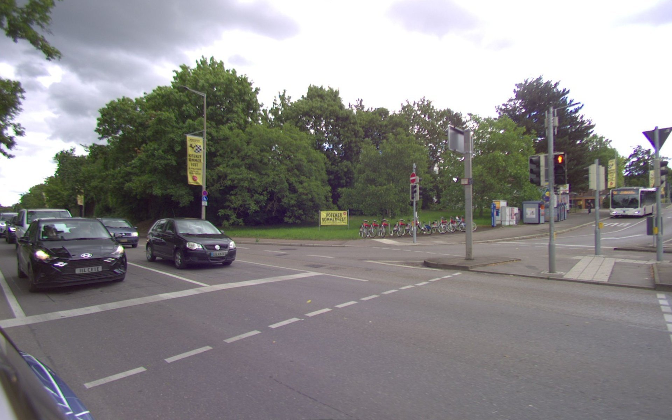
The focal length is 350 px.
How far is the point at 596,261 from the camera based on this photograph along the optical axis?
35.5ft

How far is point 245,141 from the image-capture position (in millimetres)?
30211

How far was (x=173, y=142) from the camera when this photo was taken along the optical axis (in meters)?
27.8

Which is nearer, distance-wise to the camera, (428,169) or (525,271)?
(525,271)

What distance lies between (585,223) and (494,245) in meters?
17.1

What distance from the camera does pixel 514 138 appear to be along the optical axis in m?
33.7

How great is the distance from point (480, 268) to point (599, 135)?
290 feet

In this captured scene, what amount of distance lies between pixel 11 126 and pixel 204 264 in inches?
846

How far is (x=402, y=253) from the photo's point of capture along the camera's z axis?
47.4 ft

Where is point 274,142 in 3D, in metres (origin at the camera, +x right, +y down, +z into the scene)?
(-4.73, -5.44, 29.35)

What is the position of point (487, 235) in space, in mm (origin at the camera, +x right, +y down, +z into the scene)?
(9573, 1574, 21388)

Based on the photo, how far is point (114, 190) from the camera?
36006 millimetres

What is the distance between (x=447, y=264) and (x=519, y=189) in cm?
2492

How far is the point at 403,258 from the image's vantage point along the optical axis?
1288 centimetres

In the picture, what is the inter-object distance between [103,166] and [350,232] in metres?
31.0

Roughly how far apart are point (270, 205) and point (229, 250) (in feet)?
60.0

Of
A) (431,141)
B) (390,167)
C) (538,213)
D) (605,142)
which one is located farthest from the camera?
(605,142)

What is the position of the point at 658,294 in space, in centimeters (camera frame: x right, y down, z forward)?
(624, 158, 665)

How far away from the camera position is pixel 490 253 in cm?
1360

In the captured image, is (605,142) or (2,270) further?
(605,142)

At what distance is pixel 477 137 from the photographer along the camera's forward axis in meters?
33.1

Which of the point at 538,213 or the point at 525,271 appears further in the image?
the point at 538,213

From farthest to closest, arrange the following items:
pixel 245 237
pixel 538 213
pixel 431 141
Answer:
1. pixel 431 141
2. pixel 538 213
3. pixel 245 237
